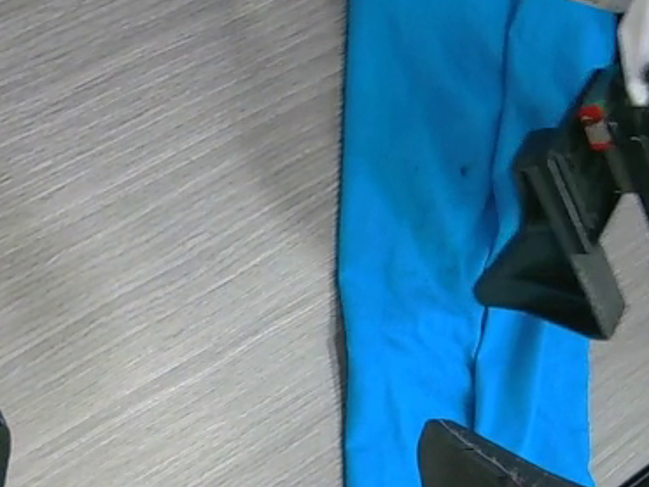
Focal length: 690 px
Input: Can you tell how far the cloth at column 464, row 58 is from the camera?
Output: 37.9 centimetres
Input: how far left-right is the cloth at column 464, row 58 relative to the hand
Output: 13.3 centimetres to the right
